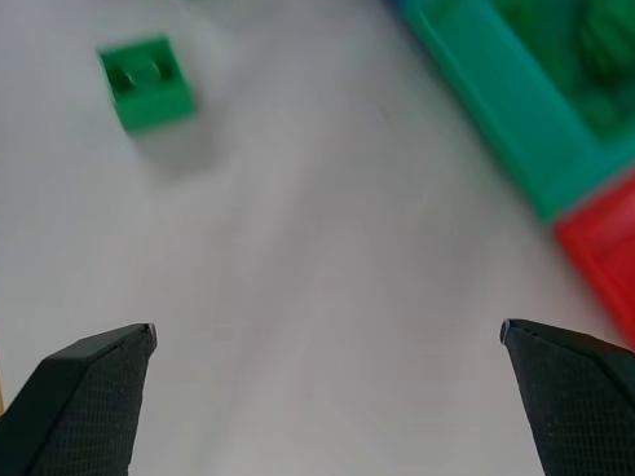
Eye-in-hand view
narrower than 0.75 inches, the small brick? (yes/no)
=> no
